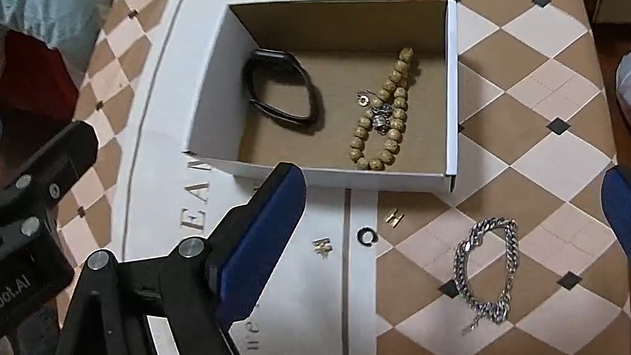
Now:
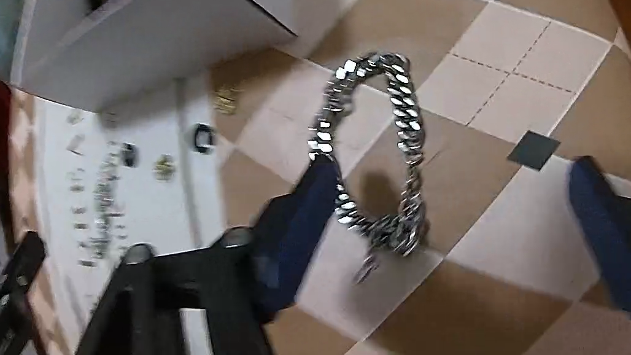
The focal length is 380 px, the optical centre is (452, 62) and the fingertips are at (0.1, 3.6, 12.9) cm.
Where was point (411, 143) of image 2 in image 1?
[512, 268]
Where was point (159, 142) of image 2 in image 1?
[322, 228]
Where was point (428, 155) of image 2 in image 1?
[517, 274]
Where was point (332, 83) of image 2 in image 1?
[475, 229]
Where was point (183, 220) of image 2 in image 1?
[338, 285]
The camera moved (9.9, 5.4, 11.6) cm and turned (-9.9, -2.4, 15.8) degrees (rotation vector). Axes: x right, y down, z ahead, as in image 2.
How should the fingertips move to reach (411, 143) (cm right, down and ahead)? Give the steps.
In image 1: (512, 268)
Lens distortion: too large to triangulate
Depth ≈ 13.9 cm
Right of the camera = (x − centre x) × depth ÷ focal length = (411 − 452) × 13.9 ÷ 380 = -1.5 cm
Down from the camera = (y − centre y) × depth ÷ focal length = (143 − 62) × 13.9 ÷ 380 = 3.0 cm
Offset = (right, down, depth) − fingertips = (-1.5, 3.0, 13.9) − (0.1, 3.6, 12.9) = (-1.6, -0.6, 1.0) cm
Would the fingertips close on that exact spot? maybe
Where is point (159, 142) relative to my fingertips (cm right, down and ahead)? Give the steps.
In image 1: (322, 228)
Lens distortion: too large to triangulate
Depth ≈ 15.5 cm
Right of the camera ≈ -15.7 cm
Down from the camera ≈ 4.3 cm
Offset = (right, down, depth) − fingertips = (-15.7, 4.3, 15.5) − (0.1, 3.6, 12.9) = (-15.8, 0.7, 2.6) cm
Would the fingertips close on that exact spot? no
